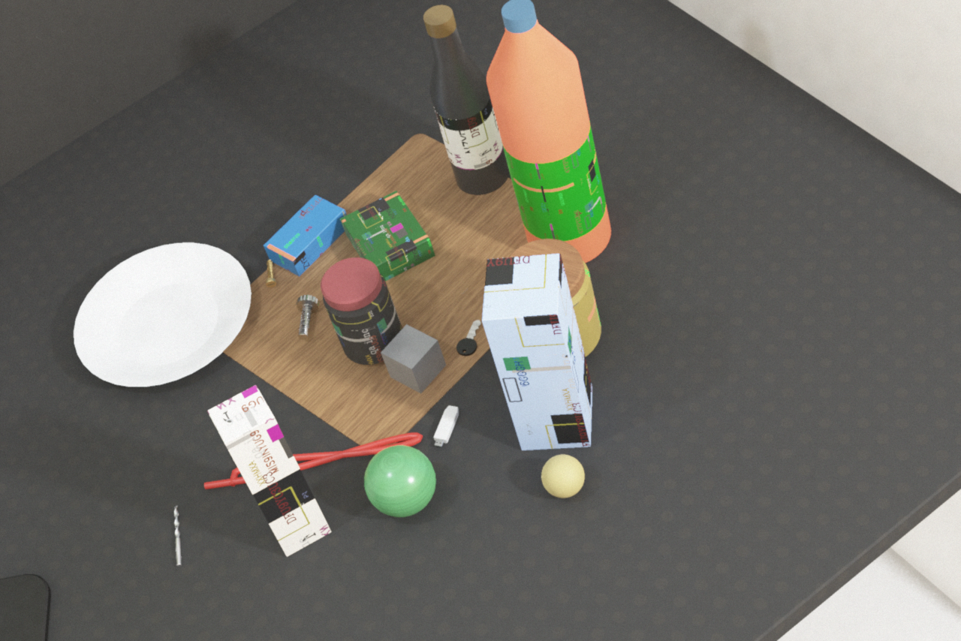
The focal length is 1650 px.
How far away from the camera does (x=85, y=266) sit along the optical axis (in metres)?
1.847

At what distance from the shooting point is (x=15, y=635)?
5.060 feet

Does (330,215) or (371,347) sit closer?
(371,347)

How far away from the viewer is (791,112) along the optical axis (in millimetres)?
1784

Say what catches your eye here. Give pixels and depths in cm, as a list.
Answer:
- bolt (270, 279): 176.2 cm

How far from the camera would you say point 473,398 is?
5.332ft

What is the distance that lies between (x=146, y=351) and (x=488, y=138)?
1.396 ft

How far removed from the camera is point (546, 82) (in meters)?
1.523

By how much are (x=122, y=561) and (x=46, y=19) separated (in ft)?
2.157

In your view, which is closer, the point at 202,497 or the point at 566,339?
the point at 566,339

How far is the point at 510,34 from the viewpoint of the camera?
1507 millimetres

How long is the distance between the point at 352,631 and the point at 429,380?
0.277 m

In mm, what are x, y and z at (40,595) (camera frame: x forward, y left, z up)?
(1565, 417, -261)

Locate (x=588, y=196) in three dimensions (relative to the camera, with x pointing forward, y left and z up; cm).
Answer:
(164.4, -10.8, 12.4)

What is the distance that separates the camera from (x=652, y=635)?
1.426 metres

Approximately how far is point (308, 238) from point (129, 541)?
0.380 metres

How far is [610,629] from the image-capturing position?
1.438m
